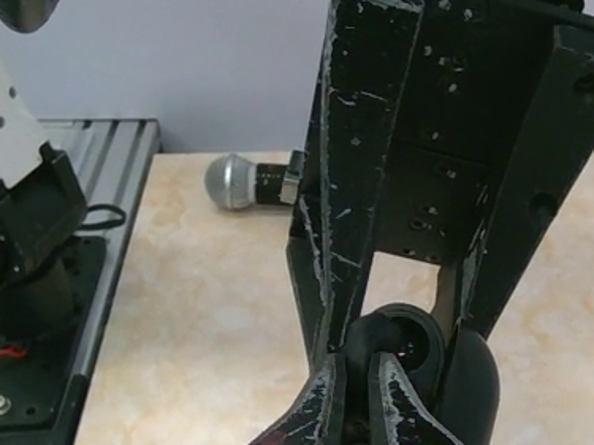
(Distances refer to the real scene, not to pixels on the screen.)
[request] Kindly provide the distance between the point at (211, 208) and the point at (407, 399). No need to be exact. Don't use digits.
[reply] Fifty-seven centimetres
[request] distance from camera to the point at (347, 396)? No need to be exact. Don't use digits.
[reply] Thirteen centimetres
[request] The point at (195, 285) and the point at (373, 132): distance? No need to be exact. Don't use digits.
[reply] Forty-three centimetres
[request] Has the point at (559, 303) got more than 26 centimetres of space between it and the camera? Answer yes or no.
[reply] Yes
